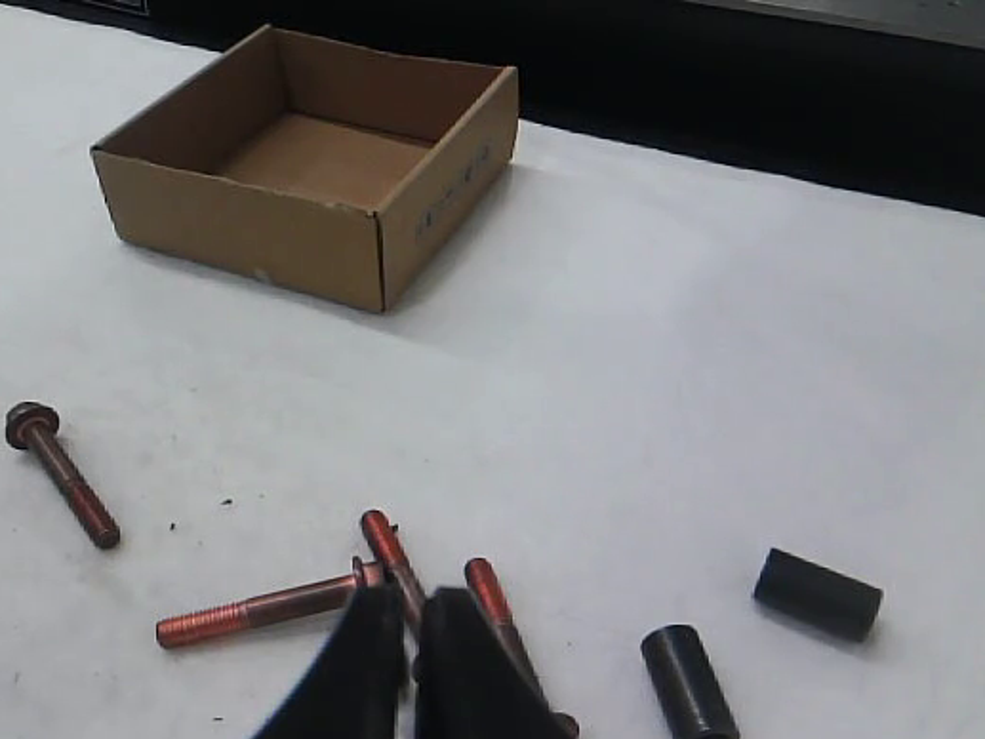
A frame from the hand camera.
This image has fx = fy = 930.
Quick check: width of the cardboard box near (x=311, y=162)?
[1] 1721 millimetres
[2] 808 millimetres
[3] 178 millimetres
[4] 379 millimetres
3
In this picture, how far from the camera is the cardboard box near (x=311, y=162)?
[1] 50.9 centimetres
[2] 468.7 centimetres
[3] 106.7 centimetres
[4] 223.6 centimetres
1
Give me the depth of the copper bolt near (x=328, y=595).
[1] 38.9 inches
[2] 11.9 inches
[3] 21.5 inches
2
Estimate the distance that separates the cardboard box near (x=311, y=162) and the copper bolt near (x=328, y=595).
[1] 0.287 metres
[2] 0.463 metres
1
